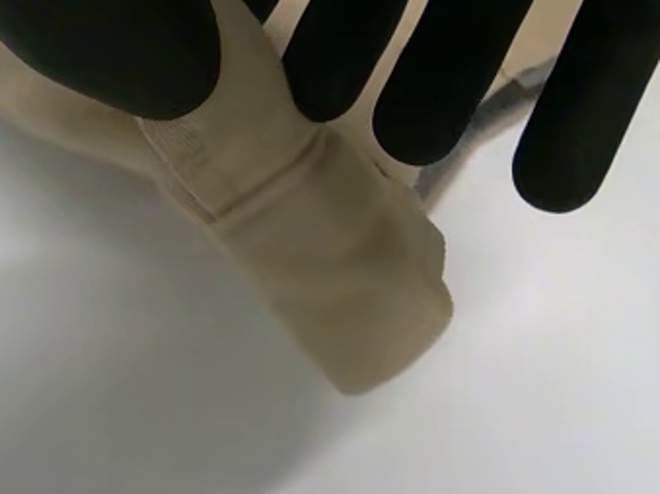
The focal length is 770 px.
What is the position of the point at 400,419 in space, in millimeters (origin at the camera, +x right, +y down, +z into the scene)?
(21, 52, 237)

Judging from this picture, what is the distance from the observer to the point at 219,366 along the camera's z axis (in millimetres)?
211

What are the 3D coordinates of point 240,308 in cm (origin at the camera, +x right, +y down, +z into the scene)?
(-2.6, 1.7, 22.1)

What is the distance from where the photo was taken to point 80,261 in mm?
204

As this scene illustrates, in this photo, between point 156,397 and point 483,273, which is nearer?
point 156,397

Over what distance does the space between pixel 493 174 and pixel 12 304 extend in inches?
8.08

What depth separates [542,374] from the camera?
281 mm

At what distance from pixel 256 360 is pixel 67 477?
0.06m

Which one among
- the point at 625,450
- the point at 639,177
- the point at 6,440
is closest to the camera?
the point at 6,440

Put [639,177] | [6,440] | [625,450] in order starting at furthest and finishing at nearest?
[639,177] → [625,450] → [6,440]

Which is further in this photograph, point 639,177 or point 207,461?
point 639,177

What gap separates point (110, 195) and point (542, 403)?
0.16 m

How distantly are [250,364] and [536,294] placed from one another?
0.13 meters

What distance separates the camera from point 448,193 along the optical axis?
301 mm

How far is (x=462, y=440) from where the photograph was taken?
0.807 feet

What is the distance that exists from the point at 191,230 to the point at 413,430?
0.296ft

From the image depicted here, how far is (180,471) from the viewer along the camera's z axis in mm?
192

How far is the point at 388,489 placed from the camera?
0.22m

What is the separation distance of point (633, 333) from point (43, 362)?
0.782ft

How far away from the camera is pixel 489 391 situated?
263 millimetres

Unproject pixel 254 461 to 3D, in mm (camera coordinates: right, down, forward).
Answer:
(-20, 56, 204)

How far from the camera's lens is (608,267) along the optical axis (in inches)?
13.34
